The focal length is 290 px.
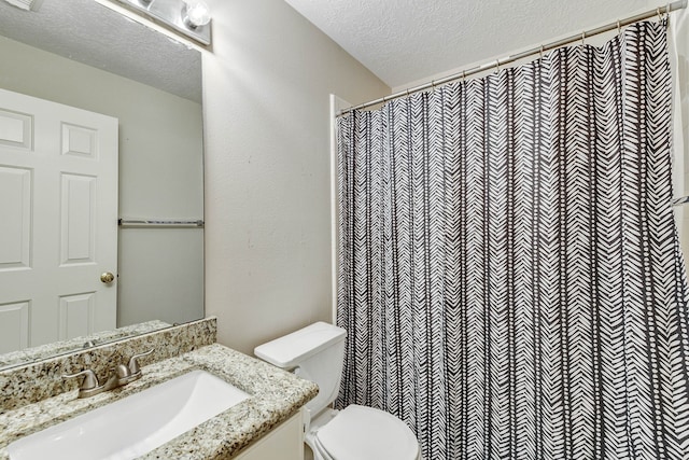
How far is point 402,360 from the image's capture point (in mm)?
1536

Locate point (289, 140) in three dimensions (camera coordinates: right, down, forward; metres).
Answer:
(-0.28, -0.45, 1.45)

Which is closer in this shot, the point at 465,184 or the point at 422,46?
the point at 465,184

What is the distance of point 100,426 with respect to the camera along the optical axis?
73cm

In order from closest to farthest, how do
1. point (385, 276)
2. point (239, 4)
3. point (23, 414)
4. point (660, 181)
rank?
point (23, 414)
point (660, 181)
point (239, 4)
point (385, 276)

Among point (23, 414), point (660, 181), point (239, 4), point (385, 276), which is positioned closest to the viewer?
point (23, 414)

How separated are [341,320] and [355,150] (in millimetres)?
1010

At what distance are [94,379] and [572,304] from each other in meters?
1.58

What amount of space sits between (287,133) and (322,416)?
1470 millimetres

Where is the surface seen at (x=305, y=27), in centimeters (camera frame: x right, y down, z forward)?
(-21, -107, 154)

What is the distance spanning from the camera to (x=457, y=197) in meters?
1.35

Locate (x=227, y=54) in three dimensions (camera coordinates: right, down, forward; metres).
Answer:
(-0.48, -0.72, 1.19)

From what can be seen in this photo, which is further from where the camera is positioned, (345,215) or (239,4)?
(345,215)

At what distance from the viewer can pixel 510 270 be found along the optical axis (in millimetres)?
1220

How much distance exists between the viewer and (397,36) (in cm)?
164

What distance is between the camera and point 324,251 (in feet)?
5.52

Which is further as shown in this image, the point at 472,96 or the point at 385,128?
the point at 385,128

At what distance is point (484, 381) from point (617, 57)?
4.39 feet

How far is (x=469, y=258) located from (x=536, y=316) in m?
0.33

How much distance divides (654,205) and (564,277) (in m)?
0.35

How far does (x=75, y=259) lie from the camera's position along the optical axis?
833 mm

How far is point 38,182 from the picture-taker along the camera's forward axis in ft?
2.50

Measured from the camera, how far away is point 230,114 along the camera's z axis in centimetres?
120
